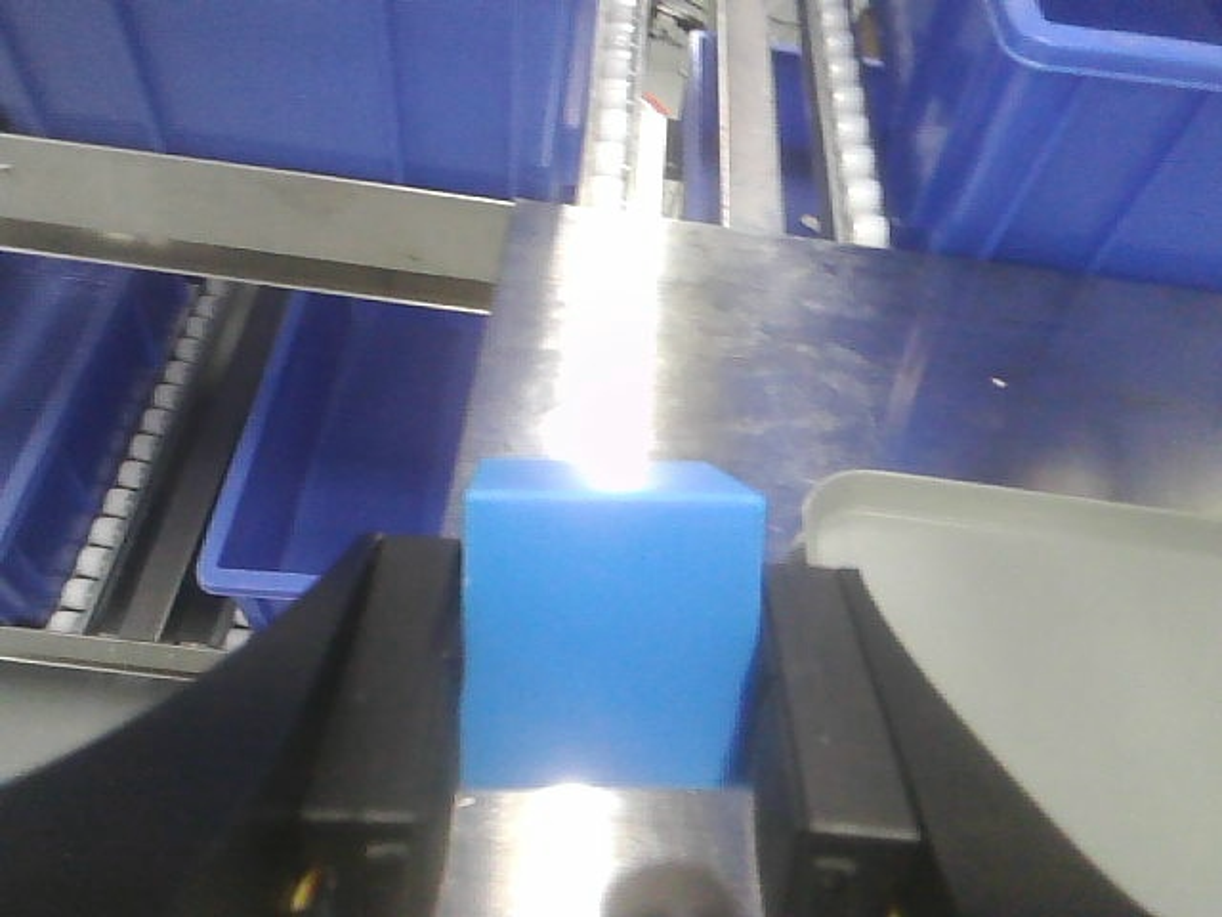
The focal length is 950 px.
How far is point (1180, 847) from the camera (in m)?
0.312
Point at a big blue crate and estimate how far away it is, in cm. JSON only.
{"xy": [1051, 128], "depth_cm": 48.3}
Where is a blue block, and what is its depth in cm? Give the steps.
Pixel: (613, 600)
Endpoints: (466, 622), (756, 628)
Size in the image = √((756 - 466)² + (628 - 622)²) = 290 px
Real size ≈ 3.3 cm
Depth = focal length · real size / size in the image = 950 · 3.3 / 290 = 10.8 cm
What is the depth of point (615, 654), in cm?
10.7
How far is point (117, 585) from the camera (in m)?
0.990
